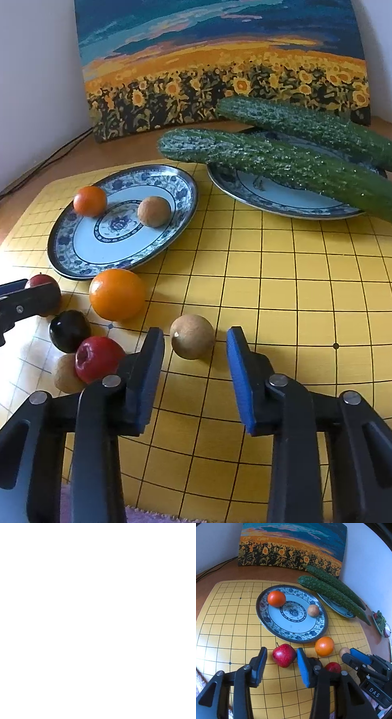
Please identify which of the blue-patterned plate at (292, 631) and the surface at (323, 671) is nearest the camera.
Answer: The surface at (323, 671).
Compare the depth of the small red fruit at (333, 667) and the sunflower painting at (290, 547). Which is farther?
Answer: The sunflower painting.
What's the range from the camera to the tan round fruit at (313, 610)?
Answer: 17.9cm.
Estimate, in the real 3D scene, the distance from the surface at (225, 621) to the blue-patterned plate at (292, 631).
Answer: 12.3cm.
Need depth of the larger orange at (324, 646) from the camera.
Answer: 13.4cm.
